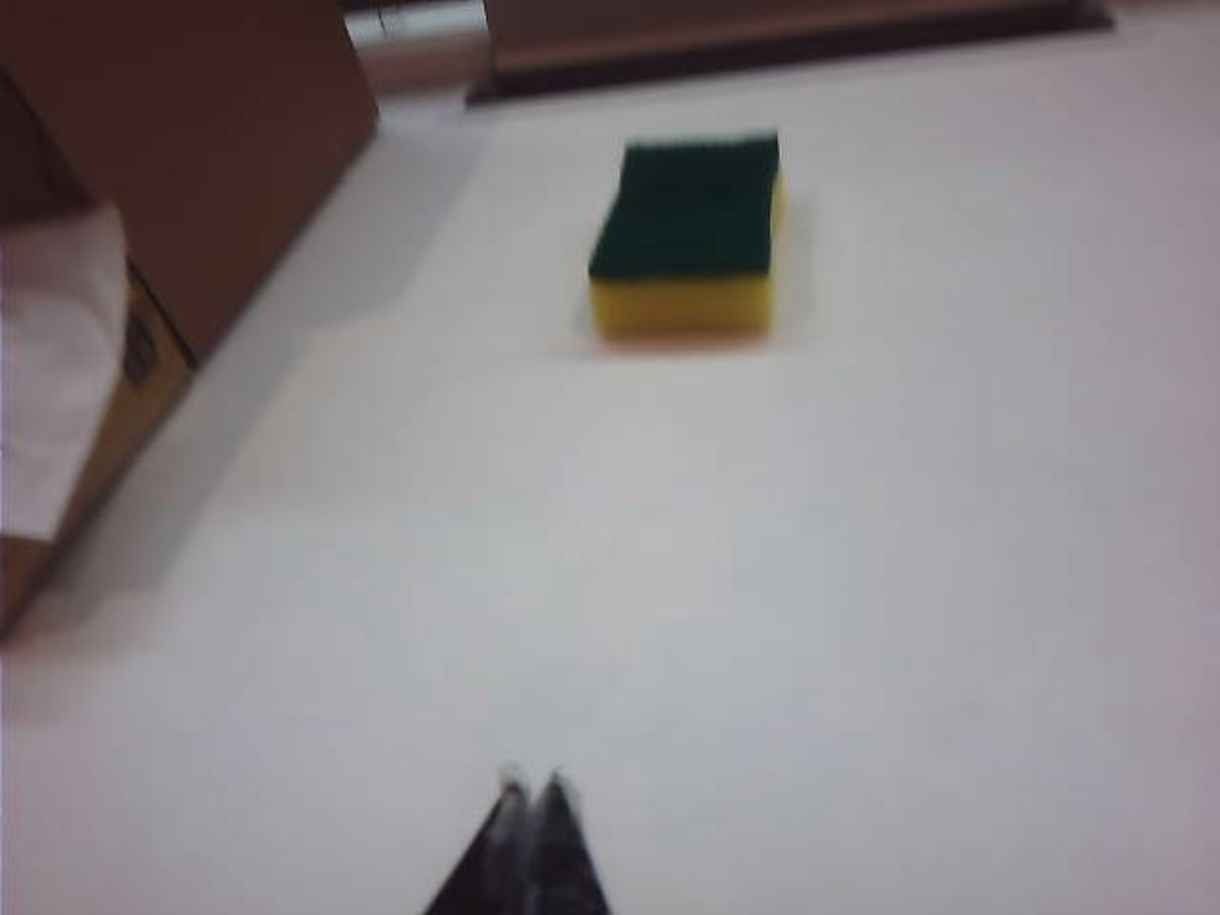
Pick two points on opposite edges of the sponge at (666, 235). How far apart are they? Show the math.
Real size ≈ 6.7 cm
Edges: (601, 238), (771, 231)
Size in the image = √((771 − 601)² + (238 − 231)²) = 170 px
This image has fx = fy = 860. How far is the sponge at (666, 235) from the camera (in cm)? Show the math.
Distance = focal length × real size / size in the image = 860 × 6.7 / 170 = 33.9 cm
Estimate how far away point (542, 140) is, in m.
0.488
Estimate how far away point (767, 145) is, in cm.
37.8
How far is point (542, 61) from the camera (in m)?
0.573
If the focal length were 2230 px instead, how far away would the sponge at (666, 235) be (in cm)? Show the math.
Distance = focal length × real size / size in the image = 2230 × 6.7 / 170 = 87.9 cm
